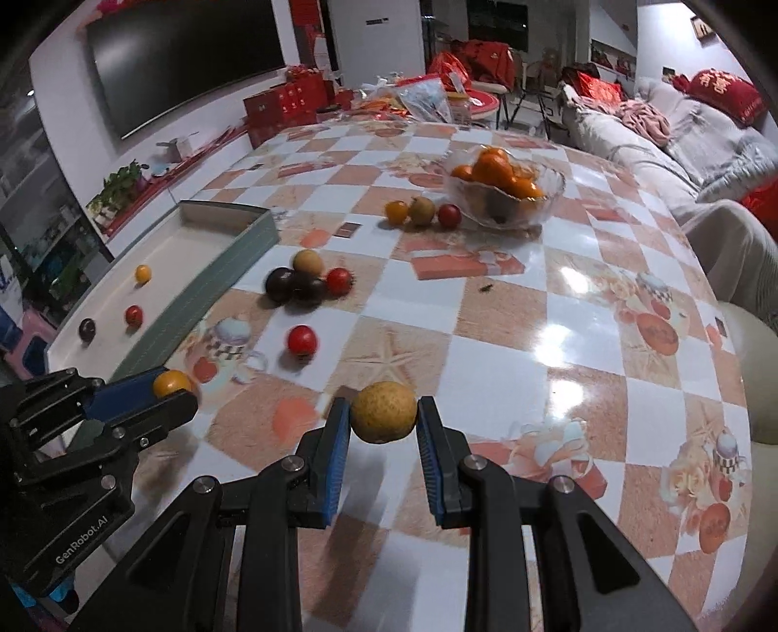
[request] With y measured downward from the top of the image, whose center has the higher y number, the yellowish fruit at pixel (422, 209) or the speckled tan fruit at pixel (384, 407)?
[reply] The speckled tan fruit.
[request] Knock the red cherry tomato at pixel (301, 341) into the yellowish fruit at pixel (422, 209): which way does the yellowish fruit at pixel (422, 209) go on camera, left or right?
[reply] Right.
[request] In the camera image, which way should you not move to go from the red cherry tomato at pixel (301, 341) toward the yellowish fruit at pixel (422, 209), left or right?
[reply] Left.
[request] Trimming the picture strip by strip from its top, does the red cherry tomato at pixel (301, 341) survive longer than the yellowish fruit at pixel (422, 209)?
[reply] Yes.
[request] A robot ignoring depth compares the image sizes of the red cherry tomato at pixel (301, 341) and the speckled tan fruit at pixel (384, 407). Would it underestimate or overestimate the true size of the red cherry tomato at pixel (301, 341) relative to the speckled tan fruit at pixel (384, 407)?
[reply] Underestimate.
